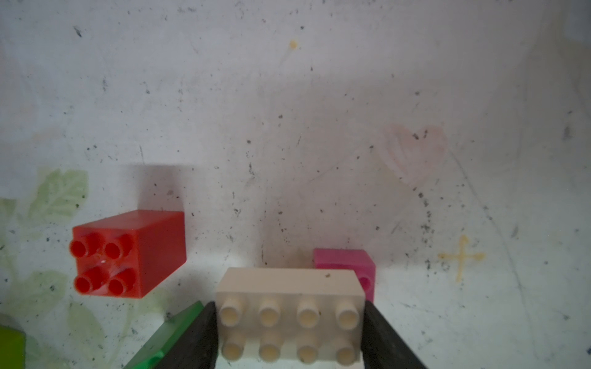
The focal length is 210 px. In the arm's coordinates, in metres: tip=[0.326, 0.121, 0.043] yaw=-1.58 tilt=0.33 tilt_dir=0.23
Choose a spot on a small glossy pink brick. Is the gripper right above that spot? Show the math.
Small glossy pink brick: pixel (355, 260)
Going straight down, the gripper lands at: (291, 310)
Offset right in the image ≈ 0.033 m
Offset up in the image ≈ 0.013 m
Image right, in the arm's axes = (cos(yaw), sin(yaw)) = (cos(-1.58), sin(-1.58)) = (-0.009, -1.000)
Image up, in the arm's axes = (-sin(yaw), cos(yaw)) = (1.000, -0.009)
Move = offset right * image right + offset up * image up = 0.033 * (-0.009, -1.000) + 0.013 * (1.000, -0.009) = (0.013, -0.033) m
Target = tip + move = (0.326, 0.121) + (0.013, -0.033) = (0.339, 0.088) m
Length of the move = sqrt(0.013^2 + (-0.033)^2) = 0.035 m
Lined up (within 0.02 m)? 0.035 >= 0.02, so no
